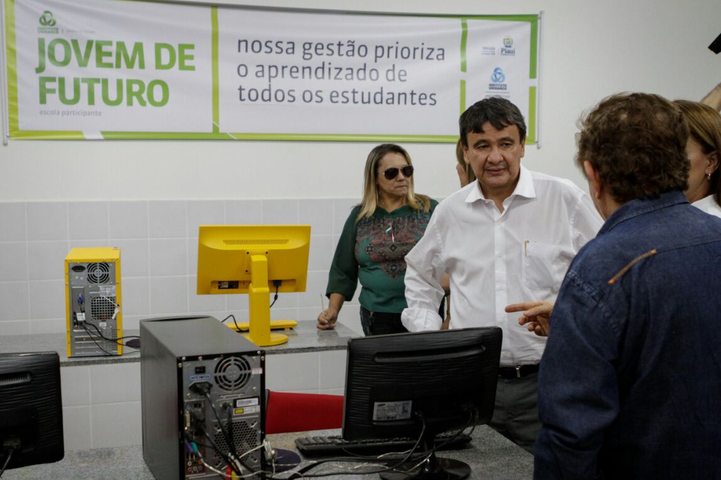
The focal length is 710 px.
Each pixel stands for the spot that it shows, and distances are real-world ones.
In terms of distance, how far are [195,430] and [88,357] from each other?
164 cm

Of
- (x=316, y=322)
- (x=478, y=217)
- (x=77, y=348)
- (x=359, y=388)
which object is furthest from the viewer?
(x=316, y=322)

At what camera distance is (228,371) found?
1.50 metres

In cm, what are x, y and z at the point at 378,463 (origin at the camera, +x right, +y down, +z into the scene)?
(5, 59, 186)

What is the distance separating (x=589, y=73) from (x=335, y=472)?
3747 millimetres

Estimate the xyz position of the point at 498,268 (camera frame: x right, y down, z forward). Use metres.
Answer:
(0.44, 0.09, 2.27)

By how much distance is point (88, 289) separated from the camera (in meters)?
2.87

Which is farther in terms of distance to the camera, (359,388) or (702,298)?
(359,388)

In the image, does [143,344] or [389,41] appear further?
[389,41]

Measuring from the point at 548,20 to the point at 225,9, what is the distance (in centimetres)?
208

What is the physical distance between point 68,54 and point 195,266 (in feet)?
4.50

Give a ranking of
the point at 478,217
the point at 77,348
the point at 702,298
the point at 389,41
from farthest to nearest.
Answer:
the point at 389,41 → the point at 77,348 → the point at 478,217 → the point at 702,298

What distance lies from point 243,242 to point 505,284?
133 centimetres

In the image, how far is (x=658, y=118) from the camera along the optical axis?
1.31 m

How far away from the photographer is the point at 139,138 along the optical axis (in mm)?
4073

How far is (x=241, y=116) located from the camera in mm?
4223

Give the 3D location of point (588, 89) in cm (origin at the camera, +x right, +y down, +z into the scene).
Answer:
(152, -100, 476)

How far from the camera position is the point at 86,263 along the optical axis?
9.34 ft

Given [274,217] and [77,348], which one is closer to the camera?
[77,348]

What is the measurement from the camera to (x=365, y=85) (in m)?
4.40

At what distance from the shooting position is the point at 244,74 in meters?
4.22

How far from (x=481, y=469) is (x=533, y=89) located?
11.0 feet

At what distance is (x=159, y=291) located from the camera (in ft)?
13.5
